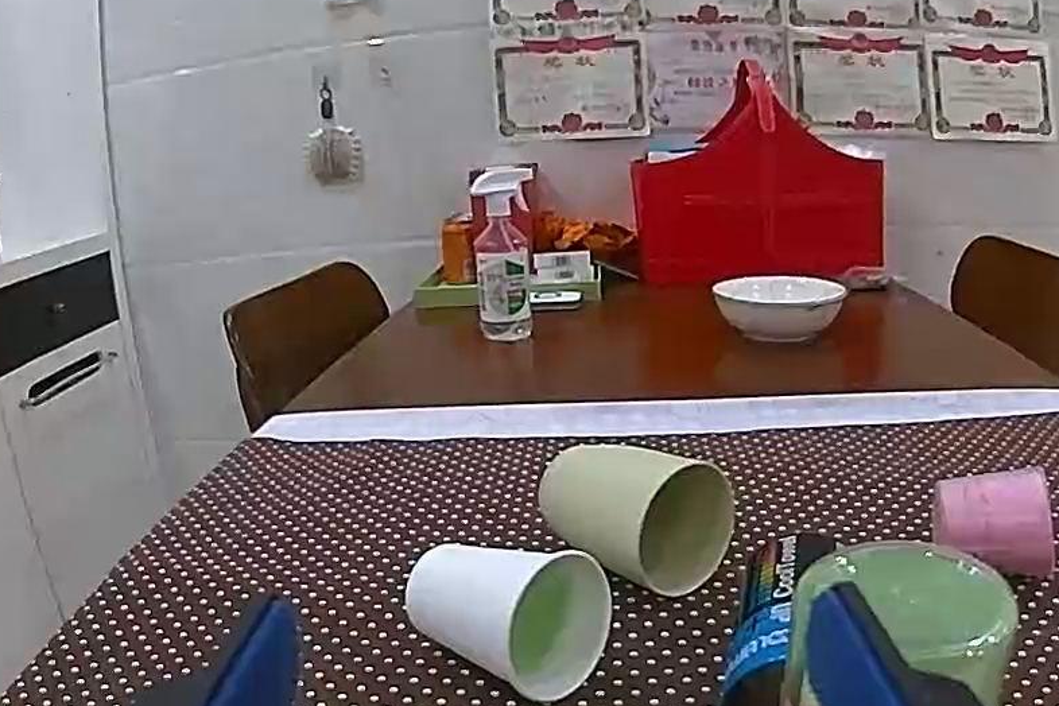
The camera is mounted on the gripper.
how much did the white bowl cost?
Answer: Can't tell the bowl's price from a photo.
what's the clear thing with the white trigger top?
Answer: a spray bottle
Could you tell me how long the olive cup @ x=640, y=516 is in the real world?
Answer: Approx. 0.120 m
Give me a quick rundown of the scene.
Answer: A dining table in a tiled room is partly covered by a dark dotted cloth, with several cups and a black and blue cylinder near the gripper. Further back are a bowl, a spray bottle, a tray of small items and a big red carrier. Certificates hang on the wall and a chair sits on each side.
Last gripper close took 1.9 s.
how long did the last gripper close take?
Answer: It took 1.9 s.
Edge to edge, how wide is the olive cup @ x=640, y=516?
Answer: Approx. 0.074 m
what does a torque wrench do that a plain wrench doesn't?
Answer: It lets you tighten a fastener to a set torque.
